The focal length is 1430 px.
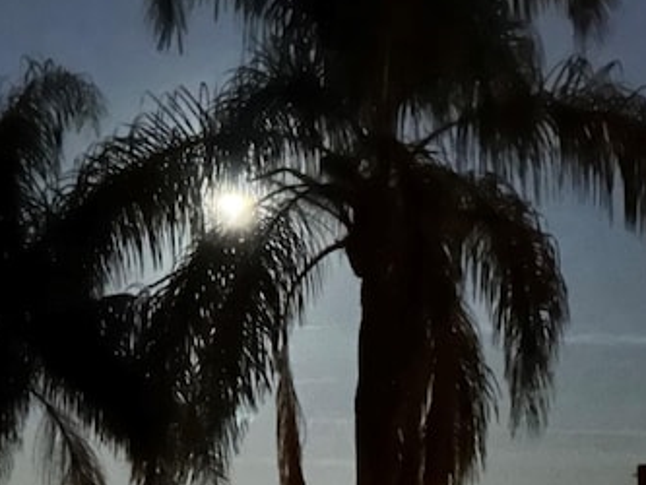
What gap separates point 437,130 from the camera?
38.2ft

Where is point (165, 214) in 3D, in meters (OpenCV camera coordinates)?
(-1.29, -0.23, 11.64)

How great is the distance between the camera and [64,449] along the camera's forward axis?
1316 centimetres

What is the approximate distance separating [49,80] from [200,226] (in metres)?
3.16

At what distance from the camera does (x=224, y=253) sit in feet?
36.2

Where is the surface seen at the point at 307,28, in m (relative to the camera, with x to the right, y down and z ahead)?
(-0.13, -1.73, 11.67)

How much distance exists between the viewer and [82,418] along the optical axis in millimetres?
12943

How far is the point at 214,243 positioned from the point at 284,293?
2.23 feet

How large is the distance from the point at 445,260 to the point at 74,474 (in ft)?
14.4

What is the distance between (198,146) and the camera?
11.5 meters

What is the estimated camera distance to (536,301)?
10890 mm

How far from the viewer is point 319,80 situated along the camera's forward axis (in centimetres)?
1151

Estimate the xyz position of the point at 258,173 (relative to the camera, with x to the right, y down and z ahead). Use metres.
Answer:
(-0.51, -0.55, 11.35)

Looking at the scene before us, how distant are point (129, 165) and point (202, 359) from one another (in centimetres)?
204

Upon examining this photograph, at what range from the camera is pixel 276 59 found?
11634 millimetres

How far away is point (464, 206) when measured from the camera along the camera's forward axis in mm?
11311

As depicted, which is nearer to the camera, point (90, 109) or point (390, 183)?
point (390, 183)

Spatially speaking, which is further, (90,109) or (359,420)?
(90,109)

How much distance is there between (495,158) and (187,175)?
247 centimetres

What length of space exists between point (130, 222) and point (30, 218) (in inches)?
71.0

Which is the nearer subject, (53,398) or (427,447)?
(427,447)
